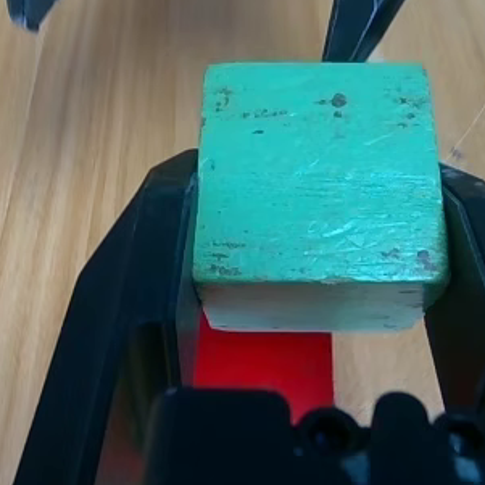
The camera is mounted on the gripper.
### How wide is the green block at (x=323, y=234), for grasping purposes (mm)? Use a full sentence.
Edge to edge, the green block at (x=323, y=234) spans 41 millimetres.

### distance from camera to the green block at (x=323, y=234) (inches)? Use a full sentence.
The green block at (x=323, y=234) is at a depth of 4.1 inches.

